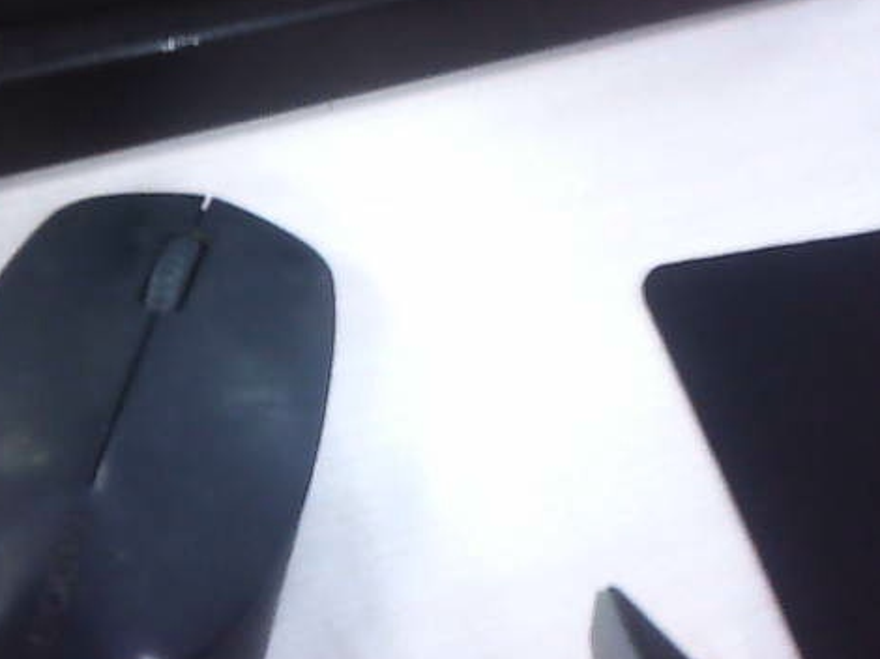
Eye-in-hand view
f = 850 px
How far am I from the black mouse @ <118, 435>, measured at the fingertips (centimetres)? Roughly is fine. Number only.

4

